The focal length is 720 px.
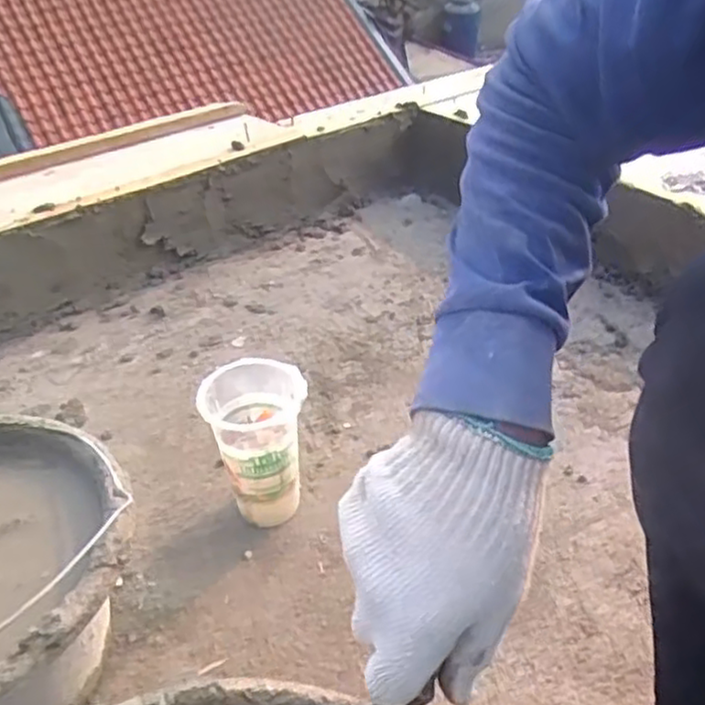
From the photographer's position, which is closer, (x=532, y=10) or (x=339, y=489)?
(x=532, y=10)

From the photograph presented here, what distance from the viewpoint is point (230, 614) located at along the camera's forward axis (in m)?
0.628

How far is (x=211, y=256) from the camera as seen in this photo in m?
1.061

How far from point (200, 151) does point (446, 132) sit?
0.410 meters

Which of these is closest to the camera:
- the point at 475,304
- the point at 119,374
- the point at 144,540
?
the point at 475,304

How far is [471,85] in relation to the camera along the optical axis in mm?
1265

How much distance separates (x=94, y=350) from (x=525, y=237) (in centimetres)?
66.8

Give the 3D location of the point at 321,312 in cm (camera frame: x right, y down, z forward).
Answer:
(-4.1, -5.4, 97.1)

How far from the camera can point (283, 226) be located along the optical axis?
44.01 inches

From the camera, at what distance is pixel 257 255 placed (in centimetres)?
108.2

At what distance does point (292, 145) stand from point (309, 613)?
0.690 metres

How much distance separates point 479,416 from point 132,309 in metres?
0.719

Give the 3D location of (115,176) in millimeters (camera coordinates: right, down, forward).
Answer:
(-353, -263, 1071)

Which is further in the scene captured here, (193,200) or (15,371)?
(193,200)

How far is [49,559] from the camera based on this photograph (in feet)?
1.672

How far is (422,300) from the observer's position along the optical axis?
99.3 cm

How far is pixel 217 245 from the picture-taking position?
1.062m

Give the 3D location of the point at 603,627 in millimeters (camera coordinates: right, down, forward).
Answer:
(213, 233, 609)

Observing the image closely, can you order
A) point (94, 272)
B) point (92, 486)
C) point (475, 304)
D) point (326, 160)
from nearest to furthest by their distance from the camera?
point (475, 304) < point (92, 486) < point (94, 272) < point (326, 160)

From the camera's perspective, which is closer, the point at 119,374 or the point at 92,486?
the point at 92,486

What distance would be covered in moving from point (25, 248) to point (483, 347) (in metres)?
0.709

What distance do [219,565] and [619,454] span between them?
425 mm

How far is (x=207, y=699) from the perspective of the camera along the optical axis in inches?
17.76
